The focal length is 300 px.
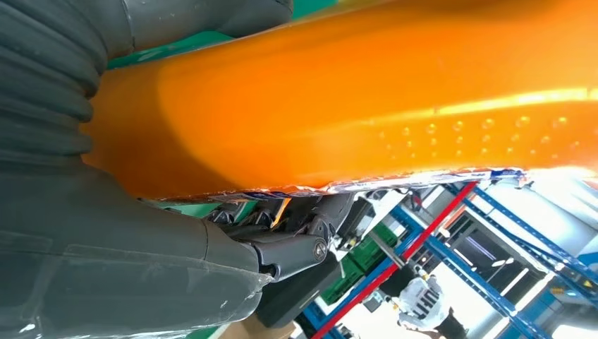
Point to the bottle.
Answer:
[367, 99]

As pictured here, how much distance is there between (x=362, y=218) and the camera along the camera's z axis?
0.893 m

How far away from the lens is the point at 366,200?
89.0 centimetres
